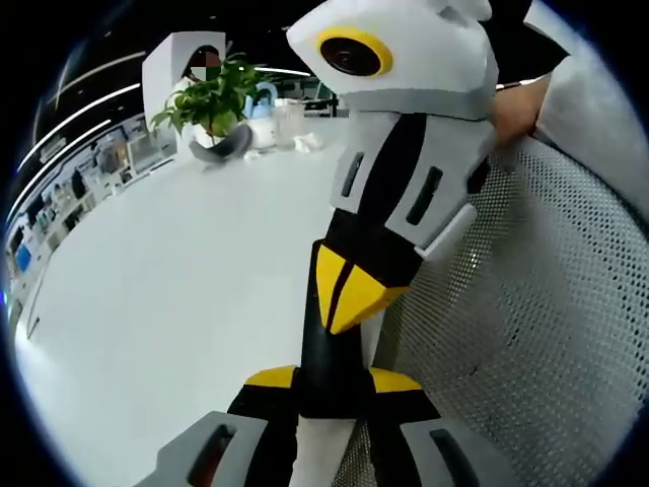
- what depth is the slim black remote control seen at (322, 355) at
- 11.9 cm
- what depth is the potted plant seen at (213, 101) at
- 39.0 cm
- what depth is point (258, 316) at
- 15.4 cm
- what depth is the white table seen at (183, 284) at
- 17.4 cm
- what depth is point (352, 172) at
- 11.2 cm
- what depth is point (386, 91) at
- 7.1 cm
